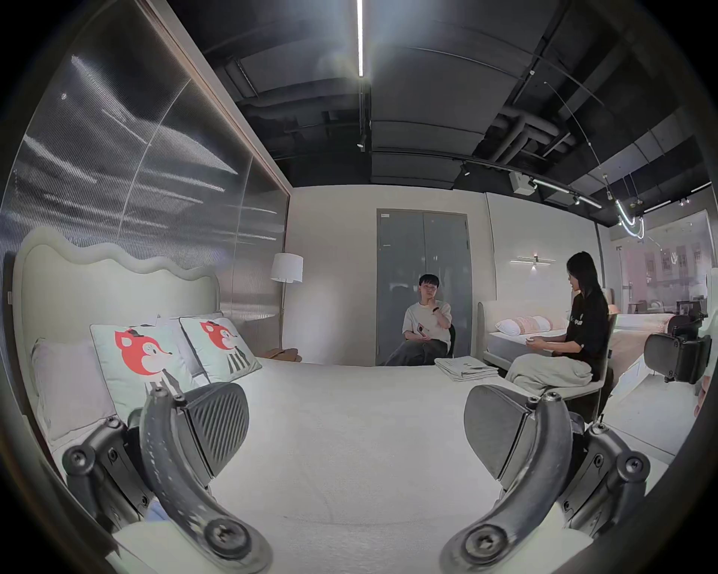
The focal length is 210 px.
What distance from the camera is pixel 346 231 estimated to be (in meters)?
3.062

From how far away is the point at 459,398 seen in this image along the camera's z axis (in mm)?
796

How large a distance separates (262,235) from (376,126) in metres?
1.830

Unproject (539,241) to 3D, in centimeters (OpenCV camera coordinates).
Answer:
(325.2, -81.8, 287.9)

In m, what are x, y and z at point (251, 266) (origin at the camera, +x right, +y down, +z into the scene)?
(-1.188, -0.225, 2.127)

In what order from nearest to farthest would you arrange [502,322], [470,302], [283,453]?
[283,453] < [502,322] < [470,302]

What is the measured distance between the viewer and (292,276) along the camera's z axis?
7.524ft

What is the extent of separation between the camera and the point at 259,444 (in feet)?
1.532

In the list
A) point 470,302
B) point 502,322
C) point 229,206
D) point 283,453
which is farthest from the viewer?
point 470,302

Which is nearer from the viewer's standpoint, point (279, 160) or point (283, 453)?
point (283, 453)

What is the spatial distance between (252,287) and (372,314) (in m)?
1.613

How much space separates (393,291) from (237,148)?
262.4 centimetres

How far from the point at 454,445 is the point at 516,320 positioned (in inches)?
104.65

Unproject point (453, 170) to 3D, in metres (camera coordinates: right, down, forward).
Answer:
(1.335, -1.671, 2.561)

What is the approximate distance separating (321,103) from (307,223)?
1.816m

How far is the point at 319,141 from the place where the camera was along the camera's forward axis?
3.163 m

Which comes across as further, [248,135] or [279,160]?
[279,160]

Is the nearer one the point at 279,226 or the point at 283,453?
the point at 283,453

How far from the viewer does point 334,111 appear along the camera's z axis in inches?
97.12

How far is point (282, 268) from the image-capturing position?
7.337ft

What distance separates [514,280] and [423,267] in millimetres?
1592

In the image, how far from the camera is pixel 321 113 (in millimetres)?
2488

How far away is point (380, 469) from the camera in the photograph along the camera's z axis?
40.7cm
